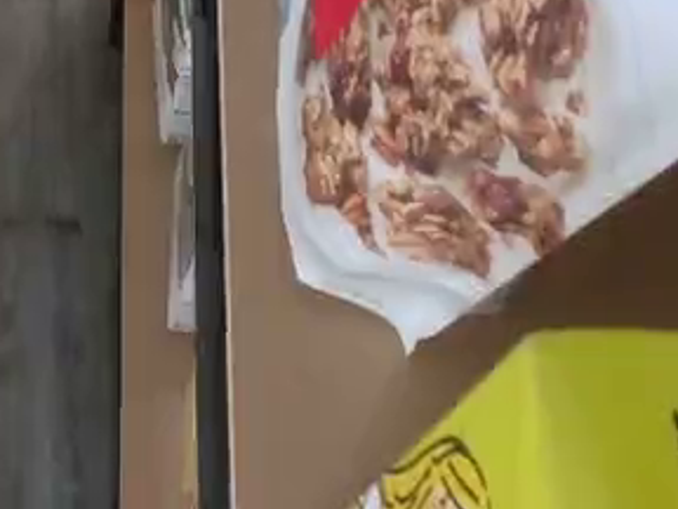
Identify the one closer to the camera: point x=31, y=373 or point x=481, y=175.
Point x=481, y=175 is closer.
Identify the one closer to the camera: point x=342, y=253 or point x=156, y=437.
Point x=342, y=253 is closer.
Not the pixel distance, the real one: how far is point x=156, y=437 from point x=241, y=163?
About 66.1 cm apart.
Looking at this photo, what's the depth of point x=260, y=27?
Its depth is about 39.9 cm.
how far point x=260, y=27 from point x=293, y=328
Just about 9.1 cm.
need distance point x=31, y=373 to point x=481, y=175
About 84.5 cm apart.
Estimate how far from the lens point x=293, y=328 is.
About 36.2 cm.
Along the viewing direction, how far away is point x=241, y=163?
It's roughly 38.0 cm from the lens.
